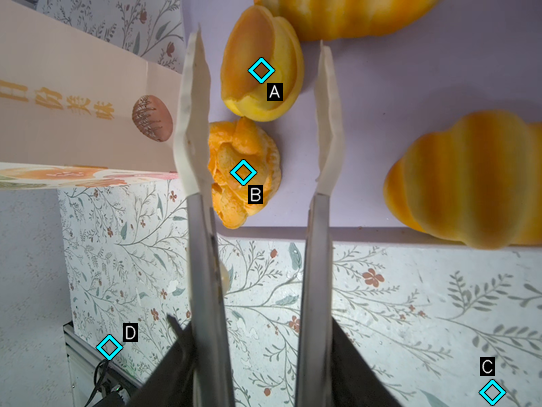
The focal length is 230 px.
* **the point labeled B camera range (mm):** 177
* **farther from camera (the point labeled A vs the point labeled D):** point labeled D
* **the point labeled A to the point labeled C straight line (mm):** 247
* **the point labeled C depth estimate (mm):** 156
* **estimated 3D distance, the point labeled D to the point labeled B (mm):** 503
